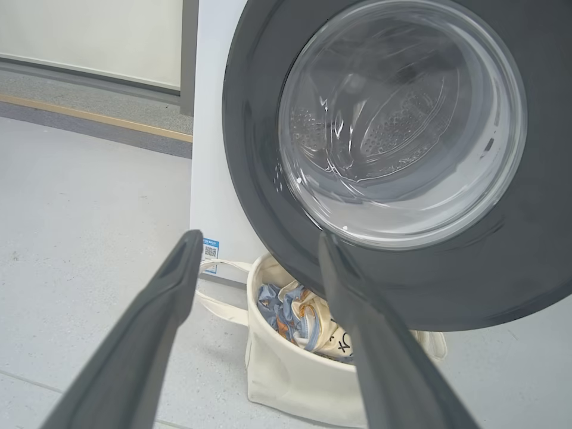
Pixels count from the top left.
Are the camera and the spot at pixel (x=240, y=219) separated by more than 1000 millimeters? No
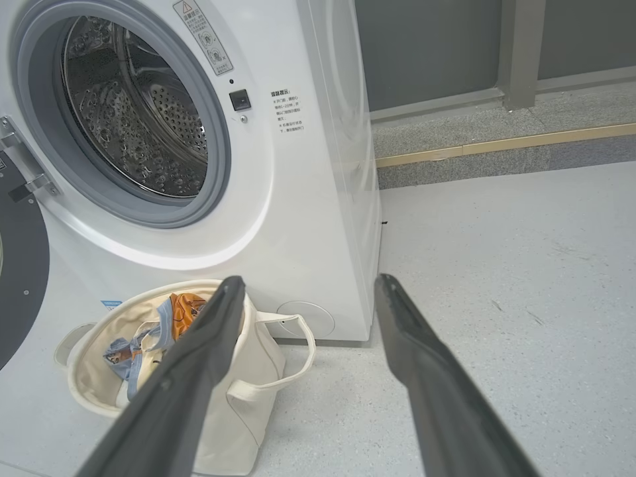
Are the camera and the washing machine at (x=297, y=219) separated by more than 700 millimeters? No
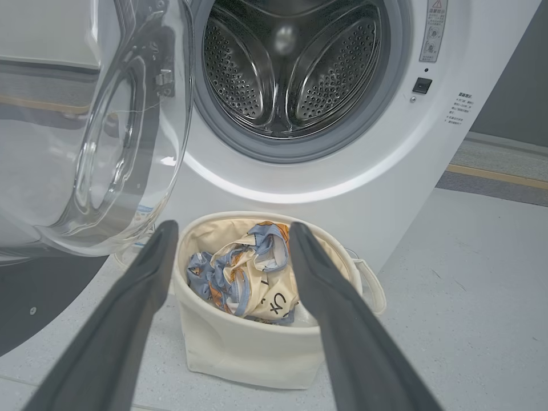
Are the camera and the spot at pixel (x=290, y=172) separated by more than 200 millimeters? Yes
